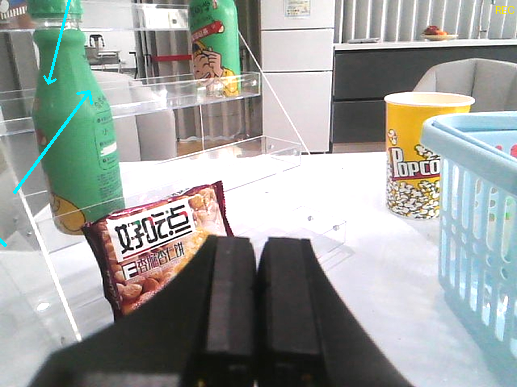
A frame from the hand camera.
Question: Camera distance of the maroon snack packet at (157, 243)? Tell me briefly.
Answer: Maybe 35.3 centimetres.

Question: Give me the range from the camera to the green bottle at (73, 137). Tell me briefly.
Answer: 33.7 centimetres, roughly.

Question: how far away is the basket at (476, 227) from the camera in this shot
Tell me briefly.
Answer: Around 34.0 centimetres.

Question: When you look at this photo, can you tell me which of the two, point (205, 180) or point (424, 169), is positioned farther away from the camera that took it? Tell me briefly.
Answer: It would be point (424, 169).

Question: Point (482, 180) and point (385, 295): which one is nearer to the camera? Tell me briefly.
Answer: It looks like point (482, 180) is nearer.

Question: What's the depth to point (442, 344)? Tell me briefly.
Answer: It's roughly 36.1 centimetres from the lens.

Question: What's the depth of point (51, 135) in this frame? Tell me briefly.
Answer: About 33.4 centimetres.

